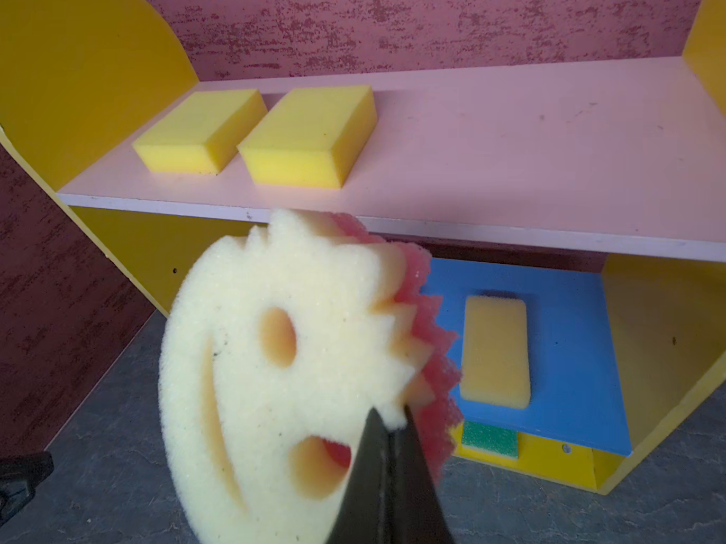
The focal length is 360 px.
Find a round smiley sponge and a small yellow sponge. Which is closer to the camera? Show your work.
Round smiley sponge: pixel (302, 337), depth ≈ 9.7 cm
Small yellow sponge: pixel (302, 147), depth ≈ 23.1 cm
Depths: 9.7 < 23.1
Closer: round smiley sponge
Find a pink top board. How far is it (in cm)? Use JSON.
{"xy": [581, 156], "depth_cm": 22.5}
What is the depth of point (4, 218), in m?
0.560
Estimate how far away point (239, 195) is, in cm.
25.6
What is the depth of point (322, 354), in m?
0.092
